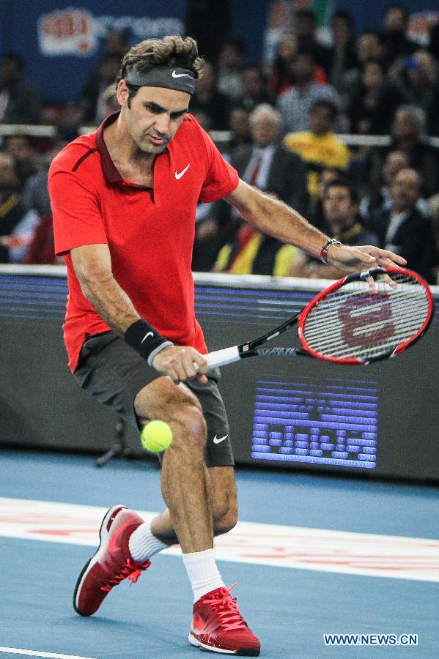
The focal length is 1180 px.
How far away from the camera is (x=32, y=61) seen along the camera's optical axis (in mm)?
18578

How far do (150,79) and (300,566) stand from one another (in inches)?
103

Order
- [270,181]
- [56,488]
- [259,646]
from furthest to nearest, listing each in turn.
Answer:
[270,181]
[56,488]
[259,646]

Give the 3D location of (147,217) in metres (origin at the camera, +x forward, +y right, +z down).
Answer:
(4.46, -0.27, -0.42)

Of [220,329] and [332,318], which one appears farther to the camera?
[220,329]

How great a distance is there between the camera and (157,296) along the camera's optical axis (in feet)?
15.0

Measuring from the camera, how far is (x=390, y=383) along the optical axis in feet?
26.6

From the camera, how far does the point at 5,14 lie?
18391 mm

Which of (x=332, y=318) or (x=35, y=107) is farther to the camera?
(x=35, y=107)

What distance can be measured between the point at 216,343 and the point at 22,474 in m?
1.63

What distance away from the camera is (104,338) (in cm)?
451

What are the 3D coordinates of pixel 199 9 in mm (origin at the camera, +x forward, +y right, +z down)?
(16875, -282, -4564)

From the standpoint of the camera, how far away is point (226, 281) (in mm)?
8375

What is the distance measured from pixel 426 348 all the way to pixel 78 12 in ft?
38.3

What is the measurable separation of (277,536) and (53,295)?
307cm

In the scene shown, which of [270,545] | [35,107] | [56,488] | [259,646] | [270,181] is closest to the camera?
[259,646]

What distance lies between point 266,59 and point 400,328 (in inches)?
517

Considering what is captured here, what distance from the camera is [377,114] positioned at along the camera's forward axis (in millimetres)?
11852

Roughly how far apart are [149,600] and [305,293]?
3.58m

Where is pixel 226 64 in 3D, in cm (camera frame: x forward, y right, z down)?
(1451, 9, -326)

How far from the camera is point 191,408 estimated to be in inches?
165

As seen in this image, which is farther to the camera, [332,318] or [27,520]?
[27,520]

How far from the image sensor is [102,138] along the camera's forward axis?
4.50 meters
